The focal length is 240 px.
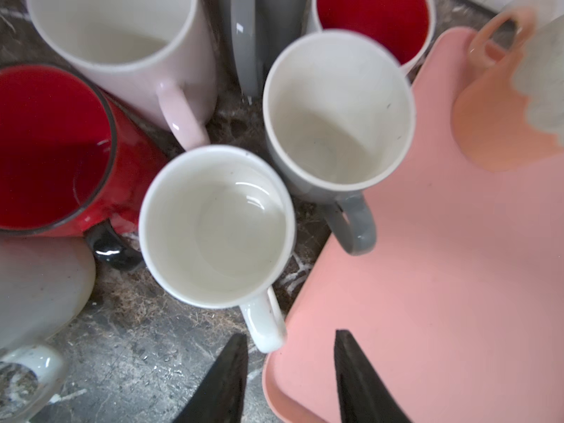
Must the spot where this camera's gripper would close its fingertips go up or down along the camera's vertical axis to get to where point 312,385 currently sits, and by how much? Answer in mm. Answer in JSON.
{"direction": "down", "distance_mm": 87}

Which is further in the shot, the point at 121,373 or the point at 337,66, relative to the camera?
the point at 121,373

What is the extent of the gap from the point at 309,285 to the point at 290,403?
3.53 inches

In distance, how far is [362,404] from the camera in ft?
0.202

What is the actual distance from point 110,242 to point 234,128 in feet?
0.443

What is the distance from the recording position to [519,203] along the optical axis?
224 mm

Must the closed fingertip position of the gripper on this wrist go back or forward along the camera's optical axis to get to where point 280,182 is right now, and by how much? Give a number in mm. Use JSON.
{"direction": "forward", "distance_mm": 33}

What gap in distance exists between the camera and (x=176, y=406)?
19.6cm

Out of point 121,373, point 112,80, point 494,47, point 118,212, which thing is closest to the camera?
point 112,80

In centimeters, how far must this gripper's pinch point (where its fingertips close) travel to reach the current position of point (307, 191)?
7.5

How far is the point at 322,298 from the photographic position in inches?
8.13

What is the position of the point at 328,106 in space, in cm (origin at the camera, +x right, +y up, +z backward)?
(3.3, 7.0, -16.7)

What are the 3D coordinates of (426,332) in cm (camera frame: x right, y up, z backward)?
(13.0, -10.2, -20.7)

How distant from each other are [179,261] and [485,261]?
26.3 cm

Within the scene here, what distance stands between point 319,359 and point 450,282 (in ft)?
0.449

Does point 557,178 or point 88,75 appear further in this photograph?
point 557,178

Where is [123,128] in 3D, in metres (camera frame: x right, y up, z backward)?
(-0.090, 0.045, -0.139)

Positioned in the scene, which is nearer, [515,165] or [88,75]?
[88,75]

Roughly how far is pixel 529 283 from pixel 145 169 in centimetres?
34.3

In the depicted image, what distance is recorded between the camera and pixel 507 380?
20.6cm

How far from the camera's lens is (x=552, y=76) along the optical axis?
0.151 meters

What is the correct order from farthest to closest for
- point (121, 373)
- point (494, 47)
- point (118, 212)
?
1. point (494, 47)
2. point (121, 373)
3. point (118, 212)

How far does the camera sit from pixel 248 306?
0.439 feet

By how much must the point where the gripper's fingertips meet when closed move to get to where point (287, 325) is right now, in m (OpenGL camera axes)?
(0.002, -0.040, -0.106)

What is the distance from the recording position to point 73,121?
0.170 meters

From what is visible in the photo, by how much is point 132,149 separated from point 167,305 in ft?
0.405

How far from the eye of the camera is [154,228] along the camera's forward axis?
0.128 meters
